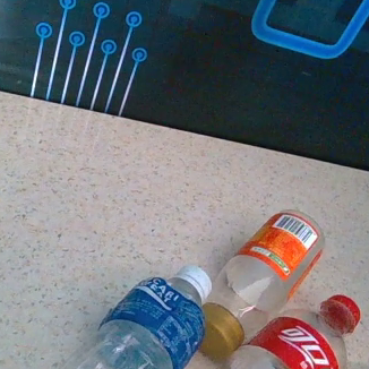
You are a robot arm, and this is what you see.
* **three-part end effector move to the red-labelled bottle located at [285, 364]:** 3.4in right, 6.9in down, 5.2in forward
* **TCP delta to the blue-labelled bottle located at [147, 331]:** 0.2in left, 5.6in down, 5.1in forward
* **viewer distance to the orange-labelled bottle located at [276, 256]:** 14.4in
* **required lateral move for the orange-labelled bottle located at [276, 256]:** Right
